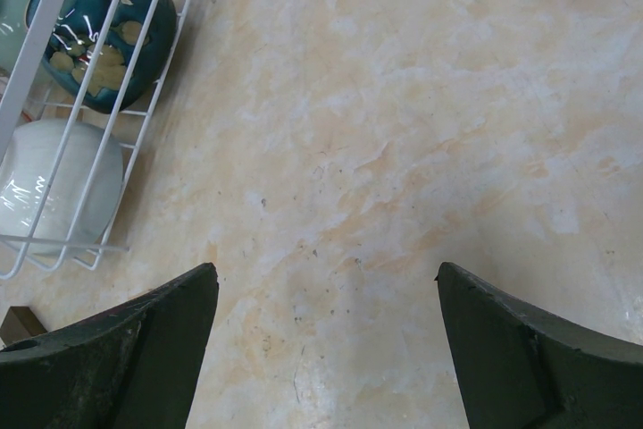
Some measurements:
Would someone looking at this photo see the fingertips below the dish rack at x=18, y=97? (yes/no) Yes
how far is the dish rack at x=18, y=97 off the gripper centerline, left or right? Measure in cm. Left 18.5 cm
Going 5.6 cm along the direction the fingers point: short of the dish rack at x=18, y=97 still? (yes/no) Yes
